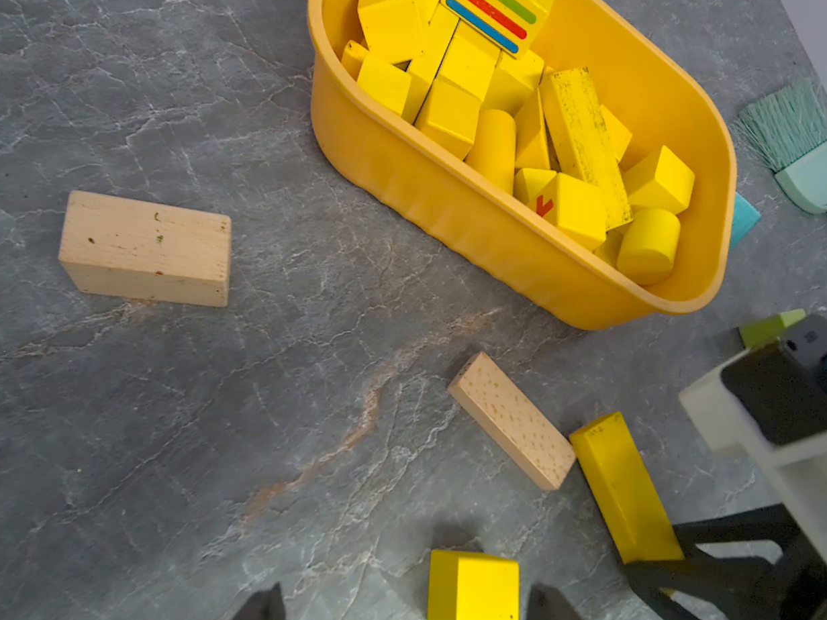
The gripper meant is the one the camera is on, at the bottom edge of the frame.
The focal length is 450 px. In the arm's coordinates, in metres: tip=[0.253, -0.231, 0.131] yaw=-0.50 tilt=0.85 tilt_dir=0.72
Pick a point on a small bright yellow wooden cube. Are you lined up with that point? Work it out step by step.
Small bright yellow wooden cube: pixel (472, 595)
Spot straight below the gripper: (300, 566)
Offset right in the picture ≈ 0.067 m
Offset up in the picture ≈ -0.010 m
Picture right, in the arm's axes = (cos(yaw), sin(yaw)) = (cos(-0.50), sin(-0.50)) = (0.878, -0.479)
Picture up, in the arm's axes = (-sin(yaw), cos(yaw)) = (0.479, 0.878)
Move = offset right · picture right + offset up · picture up = 0.067 · (0.878, -0.479) + (-0.010) · (0.479, 0.878) = (0.054, -0.041) m
Target = tip + move = (0.253, -0.231) + (0.054, -0.041) = (0.307, -0.272) m
Length of the move = √(0.054² + (-0.041)²) = 0.068 m
Lined up (within 0.02 m)? 0.068 ≥ 0.02, so no
